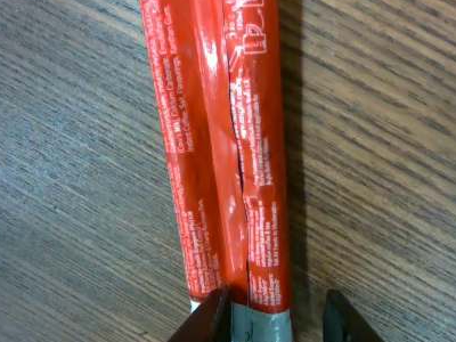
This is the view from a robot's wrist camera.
What's the straight-line gap from fingertip to the red stick packet near 208,6 in inches? Just the number. 2.9
